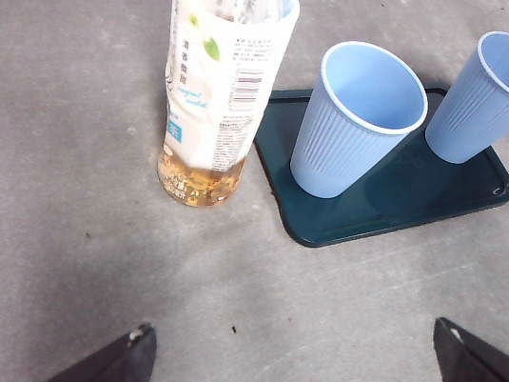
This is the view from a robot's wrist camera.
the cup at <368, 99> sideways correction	6 cm right
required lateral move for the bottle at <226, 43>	left
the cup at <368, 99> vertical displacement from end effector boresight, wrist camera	5 cm up
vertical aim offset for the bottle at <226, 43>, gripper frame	8 cm up
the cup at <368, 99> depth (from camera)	36 cm
